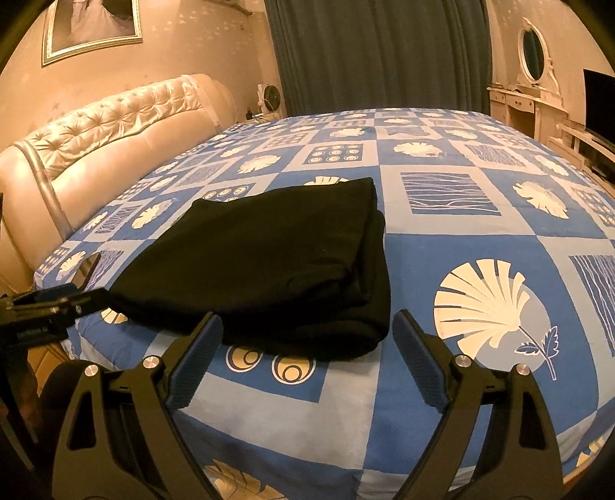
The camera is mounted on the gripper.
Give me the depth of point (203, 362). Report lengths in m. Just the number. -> 0.087
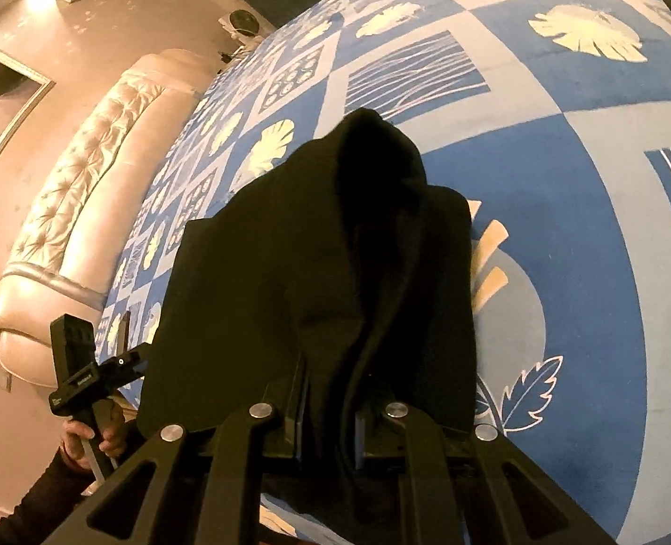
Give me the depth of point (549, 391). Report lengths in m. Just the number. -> 0.094
